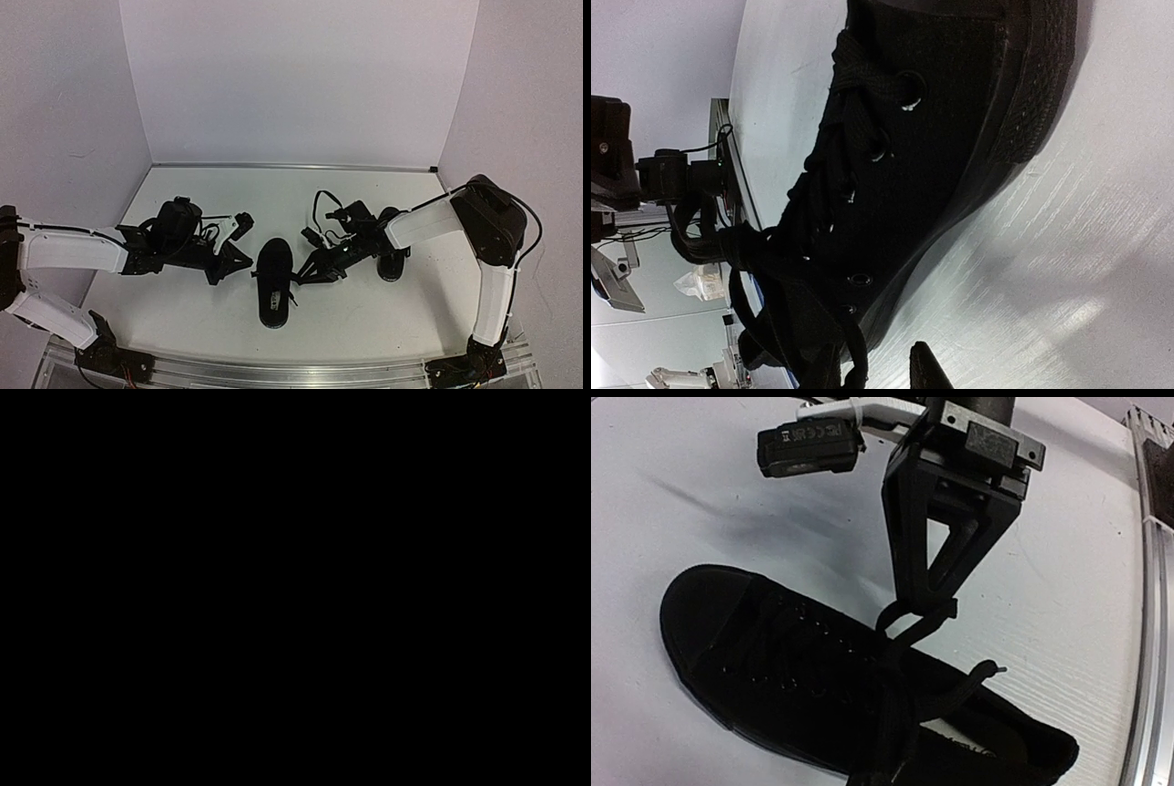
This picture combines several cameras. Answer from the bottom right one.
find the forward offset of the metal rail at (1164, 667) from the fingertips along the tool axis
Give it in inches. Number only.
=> 5.5
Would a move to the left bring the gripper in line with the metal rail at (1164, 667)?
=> no
